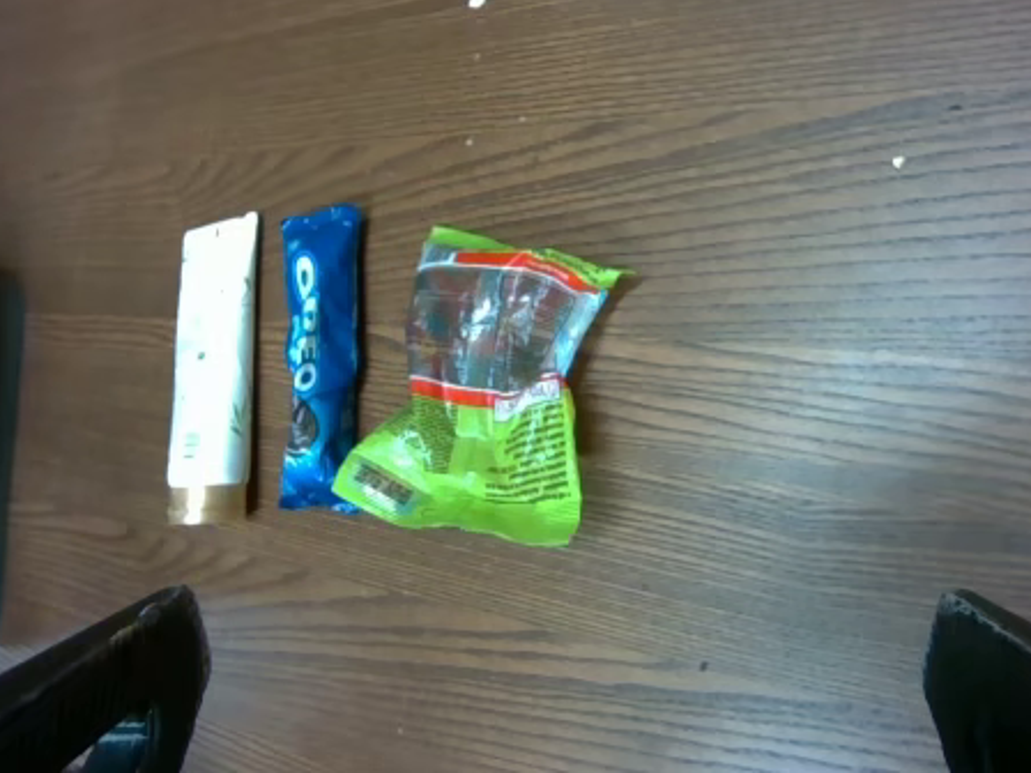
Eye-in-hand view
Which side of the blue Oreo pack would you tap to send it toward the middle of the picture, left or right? left
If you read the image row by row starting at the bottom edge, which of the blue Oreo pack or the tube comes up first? the tube
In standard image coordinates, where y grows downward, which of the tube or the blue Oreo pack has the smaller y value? the blue Oreo pack
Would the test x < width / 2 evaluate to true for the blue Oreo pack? yes
